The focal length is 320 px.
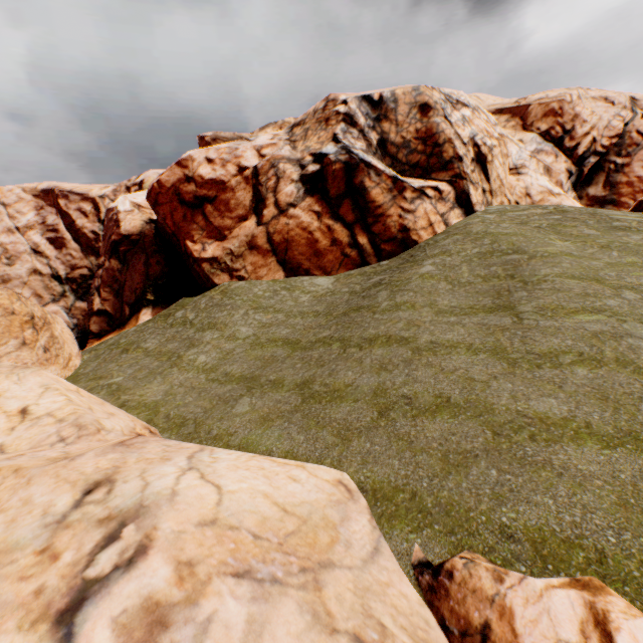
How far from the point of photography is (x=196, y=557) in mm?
4586

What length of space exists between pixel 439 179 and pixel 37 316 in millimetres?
28585

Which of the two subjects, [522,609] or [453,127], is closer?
[522,609]

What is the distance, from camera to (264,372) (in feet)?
46.8

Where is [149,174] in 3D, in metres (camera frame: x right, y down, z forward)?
(-21.86, -18.67, 40.78)

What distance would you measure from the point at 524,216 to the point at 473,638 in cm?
2564

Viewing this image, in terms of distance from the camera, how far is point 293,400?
11.5 m

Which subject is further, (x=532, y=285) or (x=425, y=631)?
(x=532, y=285)

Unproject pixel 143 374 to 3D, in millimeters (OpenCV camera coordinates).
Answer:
(-9256, 2738, 16688)

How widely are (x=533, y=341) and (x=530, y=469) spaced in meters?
5.49

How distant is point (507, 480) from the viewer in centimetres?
645

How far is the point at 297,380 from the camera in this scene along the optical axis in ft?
41.5

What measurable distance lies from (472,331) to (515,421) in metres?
4.94

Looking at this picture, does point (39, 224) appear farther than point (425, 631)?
Yes

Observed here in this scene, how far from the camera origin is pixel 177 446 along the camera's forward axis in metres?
7.55

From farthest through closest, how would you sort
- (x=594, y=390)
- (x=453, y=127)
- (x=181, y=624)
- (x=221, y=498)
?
(x=453, y=127) → (x=594, y=390) → (x=221, y=498) → (x=181, y=624)

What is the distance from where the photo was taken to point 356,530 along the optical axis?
616 cm

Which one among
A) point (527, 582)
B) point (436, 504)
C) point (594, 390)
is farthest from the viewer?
point (594, 390)

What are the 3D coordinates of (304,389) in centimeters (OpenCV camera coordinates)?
(-61, 251, 1188)

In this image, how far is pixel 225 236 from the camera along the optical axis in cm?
2586

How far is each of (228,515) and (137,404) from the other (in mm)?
10884

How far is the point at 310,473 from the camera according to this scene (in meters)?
7.36

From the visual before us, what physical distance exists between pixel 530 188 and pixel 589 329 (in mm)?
29429
